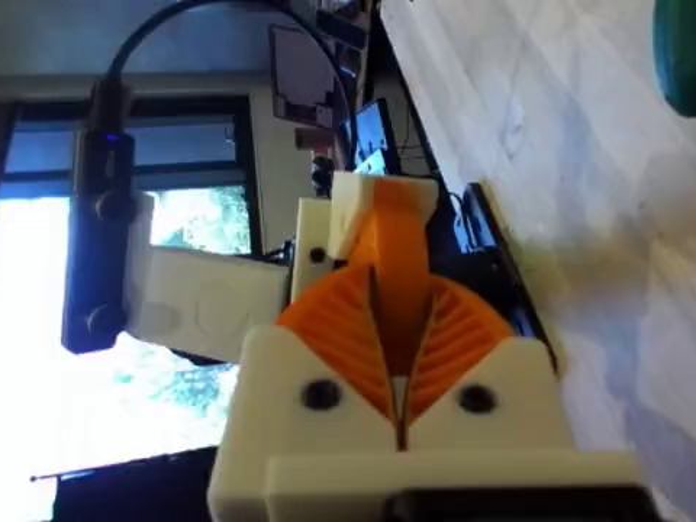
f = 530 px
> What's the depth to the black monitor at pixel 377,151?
80.4 cm
